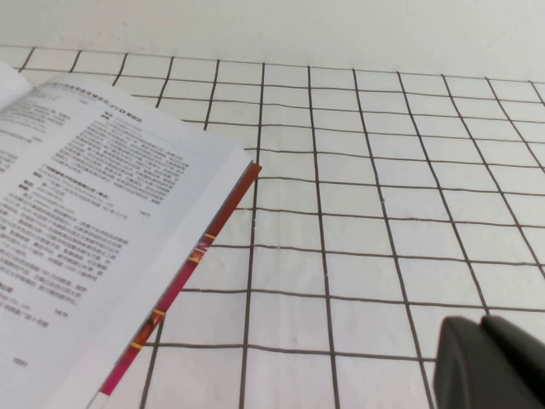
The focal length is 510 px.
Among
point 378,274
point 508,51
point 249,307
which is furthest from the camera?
point 508,51

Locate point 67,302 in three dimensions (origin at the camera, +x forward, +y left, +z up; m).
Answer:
(0.279, 0.109, -0.046)

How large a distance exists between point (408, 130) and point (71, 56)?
344mm

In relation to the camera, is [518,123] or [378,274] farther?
[518,123]

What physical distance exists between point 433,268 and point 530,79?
1.127 feet

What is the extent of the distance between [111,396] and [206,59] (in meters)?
0.391

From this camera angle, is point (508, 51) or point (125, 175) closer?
point (125, 175)

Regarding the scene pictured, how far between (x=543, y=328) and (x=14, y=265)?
30.4 centimetres

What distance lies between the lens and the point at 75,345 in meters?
0.260

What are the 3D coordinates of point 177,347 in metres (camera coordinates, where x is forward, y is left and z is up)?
(0.277, 0.050, -0.070)

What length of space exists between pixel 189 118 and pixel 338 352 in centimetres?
26.3

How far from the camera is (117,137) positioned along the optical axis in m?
0.376

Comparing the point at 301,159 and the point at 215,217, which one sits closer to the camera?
the point at 215,217

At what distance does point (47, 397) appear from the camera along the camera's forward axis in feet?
0.778

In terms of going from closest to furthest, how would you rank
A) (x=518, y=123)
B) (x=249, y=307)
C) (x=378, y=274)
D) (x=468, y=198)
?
(x=249, y=307)
(x=378, y=274)
(x=468, y=198)
(x=518, y=123)

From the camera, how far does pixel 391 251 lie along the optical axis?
1.134 ft

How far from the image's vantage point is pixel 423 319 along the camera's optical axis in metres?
0.304

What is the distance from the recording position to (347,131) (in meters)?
0.461

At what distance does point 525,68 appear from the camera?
55.9cm

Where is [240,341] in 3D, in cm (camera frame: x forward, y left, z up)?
(28.2, 1.7, -6.9)

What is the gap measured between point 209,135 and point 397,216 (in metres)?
0.168

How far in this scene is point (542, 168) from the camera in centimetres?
43.9

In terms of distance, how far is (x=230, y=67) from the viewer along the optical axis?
0.541 metres
